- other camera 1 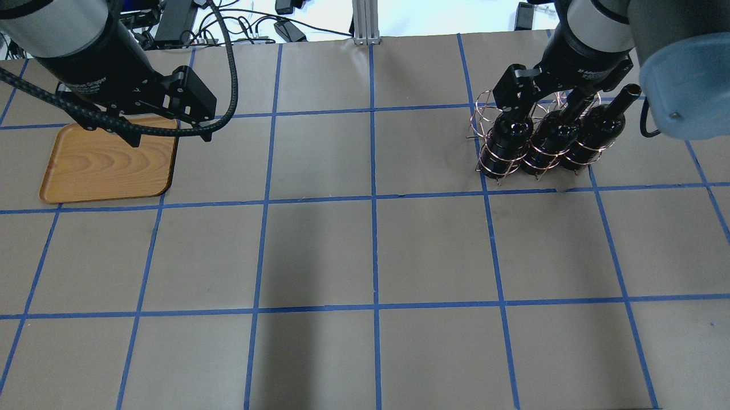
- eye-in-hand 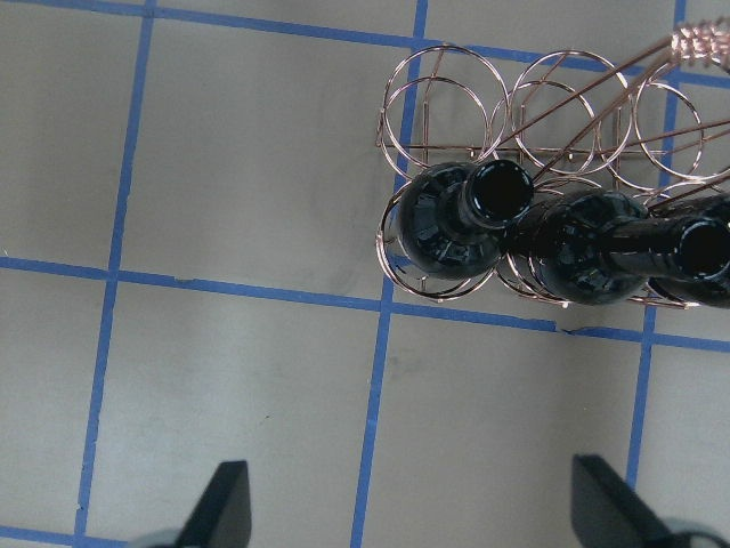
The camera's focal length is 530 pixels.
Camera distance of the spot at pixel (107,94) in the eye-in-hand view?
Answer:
around 472mm
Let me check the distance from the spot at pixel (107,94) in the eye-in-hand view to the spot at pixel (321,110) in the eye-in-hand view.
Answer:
around 193mm
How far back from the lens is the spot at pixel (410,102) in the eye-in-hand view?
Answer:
around 476mm
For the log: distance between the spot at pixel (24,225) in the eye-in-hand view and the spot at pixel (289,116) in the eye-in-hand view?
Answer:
around 256mm
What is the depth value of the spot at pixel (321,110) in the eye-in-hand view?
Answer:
around 474mm
